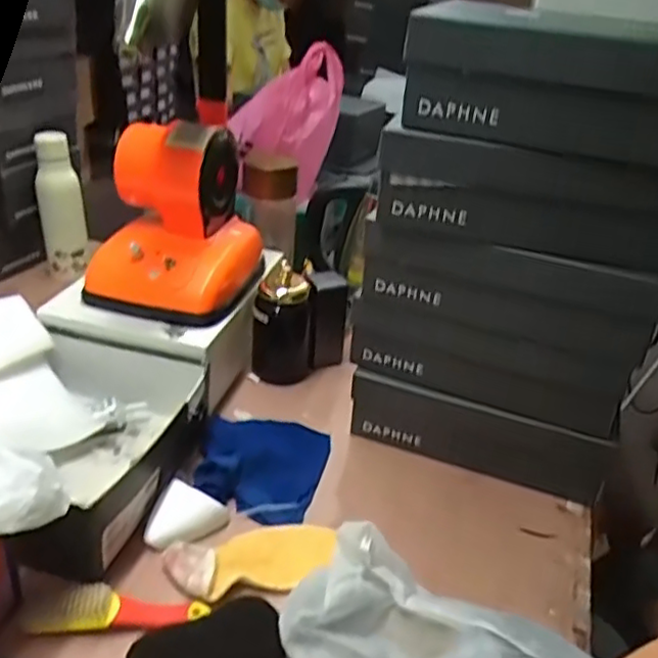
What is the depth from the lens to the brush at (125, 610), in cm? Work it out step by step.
Opposite edges: (21, 618), (210, 607)
Real size across the view ≈ 16.5 cm
Size in the image = √((210 - 21)² + (618 - 607)²) = 189 px
Focal length ≈ 690 px
Depth = focal length × real size / size in the image = 690 × 16.5 / 189 = 60.2 cm
